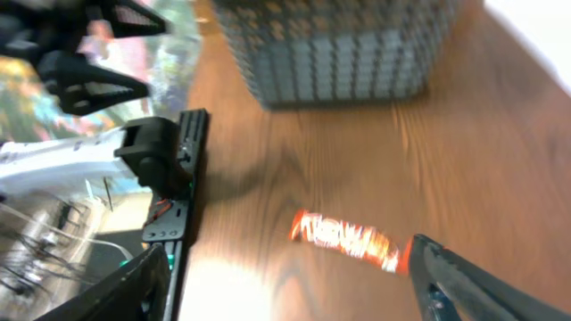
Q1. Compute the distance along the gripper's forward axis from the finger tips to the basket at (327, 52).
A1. about 43.1cm

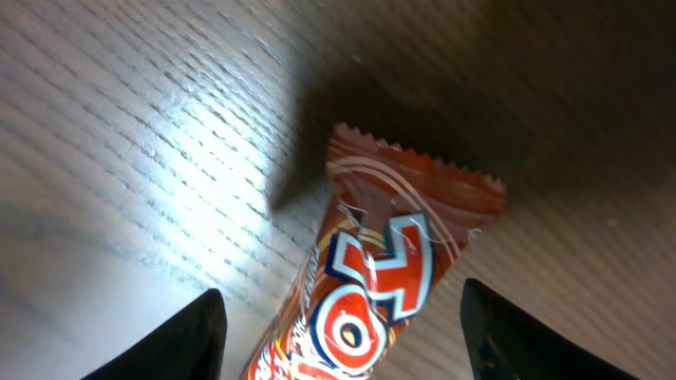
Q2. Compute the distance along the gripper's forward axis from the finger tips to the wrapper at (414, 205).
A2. about 0.9cm

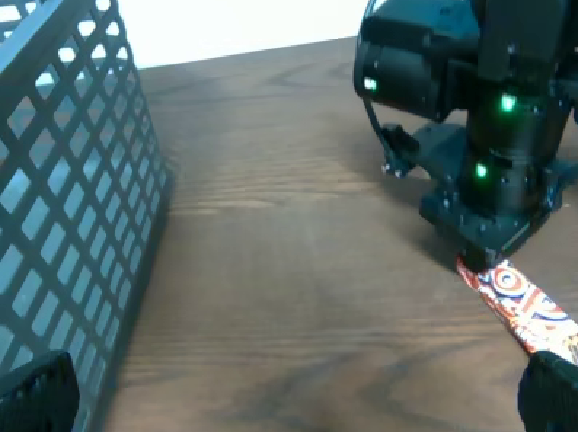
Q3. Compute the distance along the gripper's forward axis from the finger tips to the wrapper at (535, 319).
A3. about 22.5cm

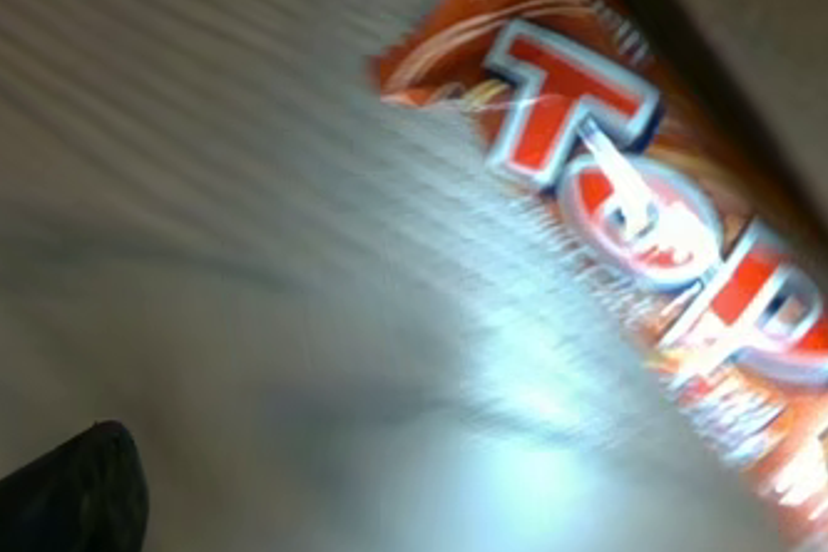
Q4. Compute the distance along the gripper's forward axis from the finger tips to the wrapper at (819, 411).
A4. about 5.8cm

